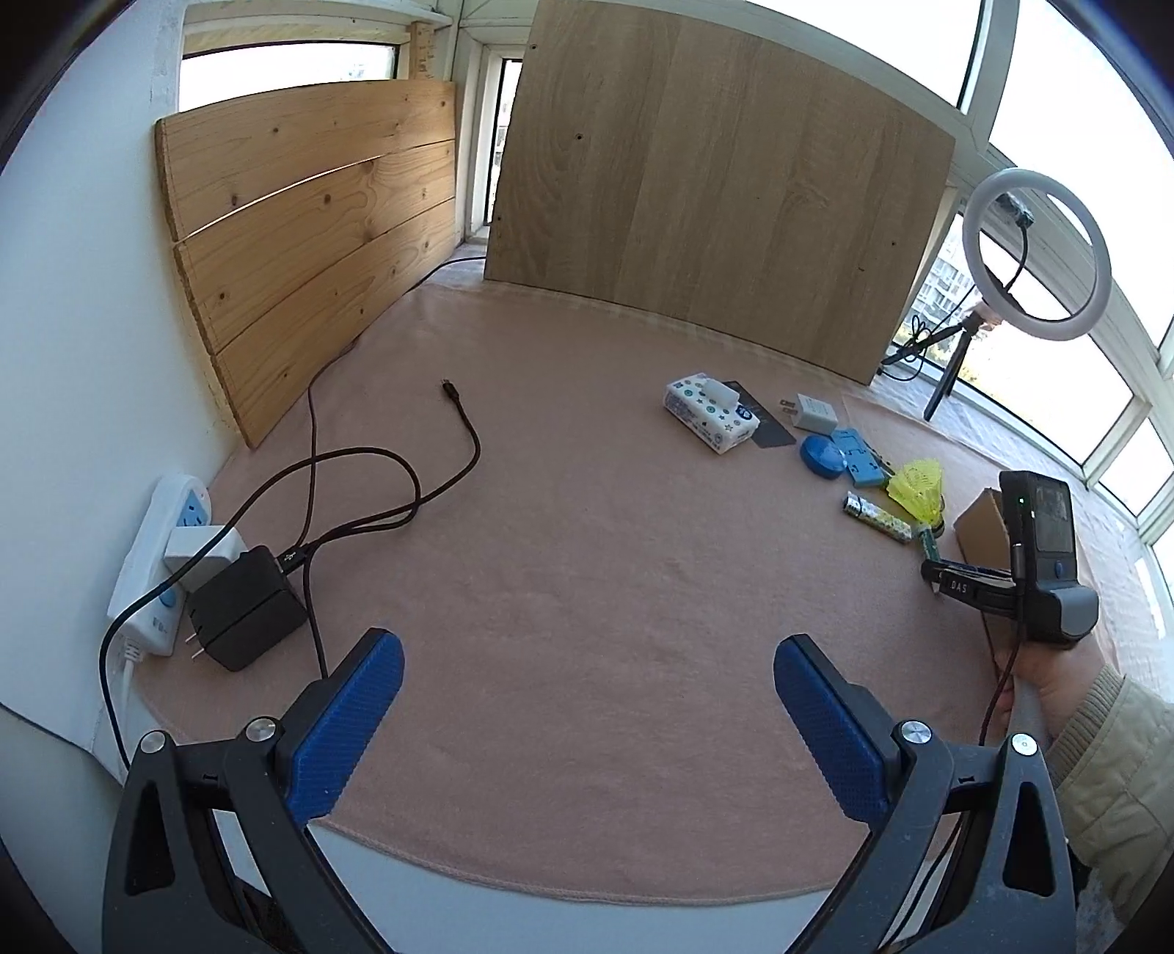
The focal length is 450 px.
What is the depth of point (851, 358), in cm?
52.5
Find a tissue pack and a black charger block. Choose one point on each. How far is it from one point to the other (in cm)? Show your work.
Tissue pack: pixel (698, 402), depth ≈ 37.7 cm
Black charger block: pixel (246, 607), depth ≈ 18.5 cm
Offset in the image plane ≈ 31.2 cm
Depth offset = 37.7 - 18.5 = 19.2 cm
Straight-line distance = √(offset in the image plane² + depth offset²) = √(31.2² + 19.2²) = 36.6 cm
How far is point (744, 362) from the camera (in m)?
0.50
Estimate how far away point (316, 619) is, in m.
0.23
